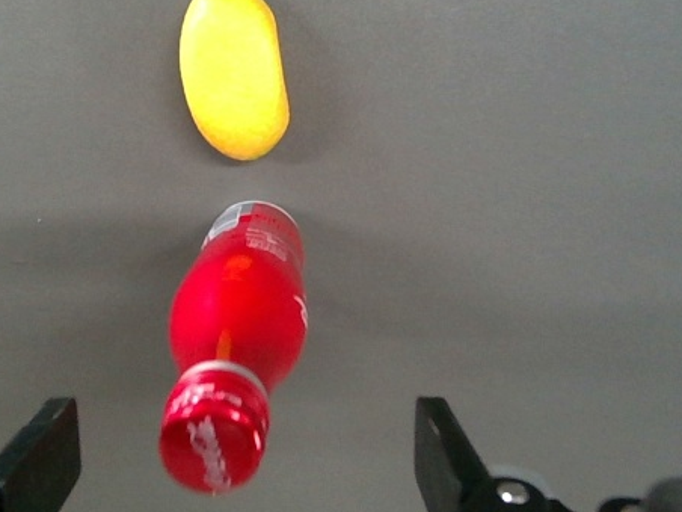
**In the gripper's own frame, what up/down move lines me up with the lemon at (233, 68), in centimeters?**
10.2 cm up

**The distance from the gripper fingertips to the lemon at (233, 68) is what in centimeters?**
15.5 cm

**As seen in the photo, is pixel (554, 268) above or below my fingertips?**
above

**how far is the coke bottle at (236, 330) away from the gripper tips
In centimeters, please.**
3.3 cm

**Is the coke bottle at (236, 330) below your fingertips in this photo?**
no

